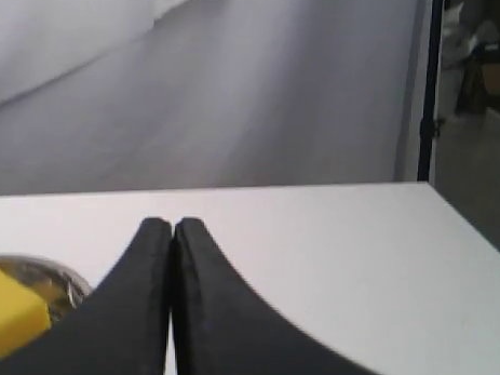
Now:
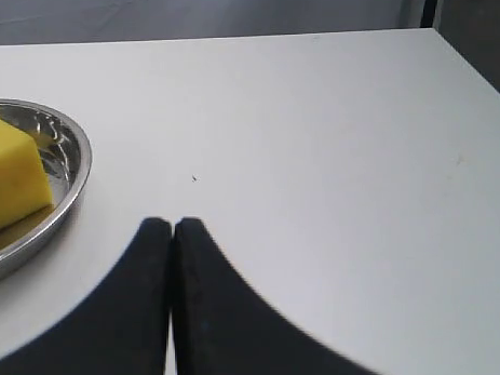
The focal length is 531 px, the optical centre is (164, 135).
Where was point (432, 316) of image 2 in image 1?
out of view
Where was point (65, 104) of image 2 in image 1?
[74, 257]
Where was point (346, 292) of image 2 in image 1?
out of view
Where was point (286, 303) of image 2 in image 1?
out of view
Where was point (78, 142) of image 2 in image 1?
hidden
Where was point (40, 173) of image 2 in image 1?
hidden
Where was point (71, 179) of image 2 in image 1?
hidden
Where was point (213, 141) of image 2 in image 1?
hidden
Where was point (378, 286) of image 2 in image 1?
out of view
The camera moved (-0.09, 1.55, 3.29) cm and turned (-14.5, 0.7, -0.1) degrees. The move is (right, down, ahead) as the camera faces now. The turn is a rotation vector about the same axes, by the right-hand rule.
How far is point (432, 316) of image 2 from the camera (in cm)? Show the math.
Match in image 1: out of view, so can't triangulate
Depth: about 31.5 cm
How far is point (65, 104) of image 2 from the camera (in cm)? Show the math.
Match in image 1: (74, 257)
Lens distortion: small
Without the rotation = (74, 257) rotated by (14.5, -0.7, 0.1) degrees = (70, 120)
Parallax in y = 120 - 104 = 16 px
Pixels from centre = 120 - 135 = -15 px
Depth = (focal length * move down - pixels from centre * move ahead) / parallax = (531 * 1.55 - (-15) * 3.29) / 16 = (823.05 - (-49.35)) / 16 = 872.4 / 16 = 54.5 cm
